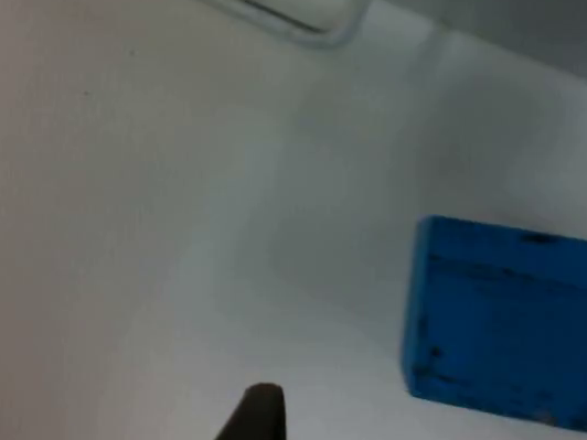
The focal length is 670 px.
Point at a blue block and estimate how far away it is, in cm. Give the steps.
Location: (509, 320)
Edges: (496, 413), (525, 230)
Apparent size = √((525 − 496)² + (413 − 230)²) = 185 px
Actual size ≈ 4.7 cm
Depth = focal length × actual size / apparent size = 670 × 4.7 / 185 = 17.0 cm
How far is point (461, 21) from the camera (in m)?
0.23
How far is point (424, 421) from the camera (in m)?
0.22
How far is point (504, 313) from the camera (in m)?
0.17
